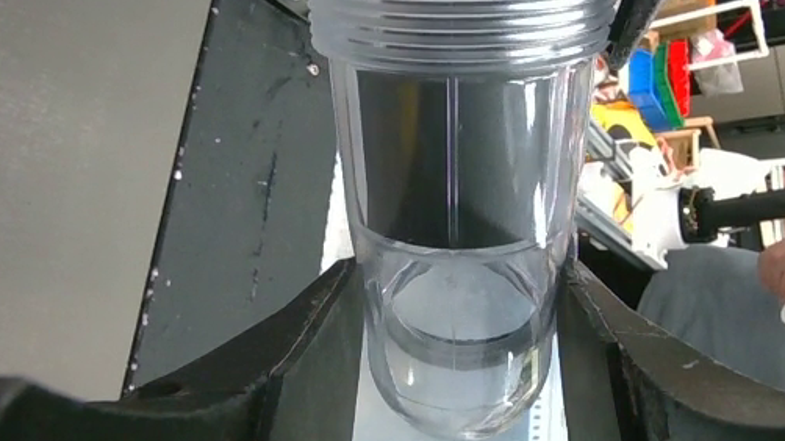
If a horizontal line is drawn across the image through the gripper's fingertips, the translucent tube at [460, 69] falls above it.
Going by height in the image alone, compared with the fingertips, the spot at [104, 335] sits lower.
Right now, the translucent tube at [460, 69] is 6.8 centimetres from the gripper tips.
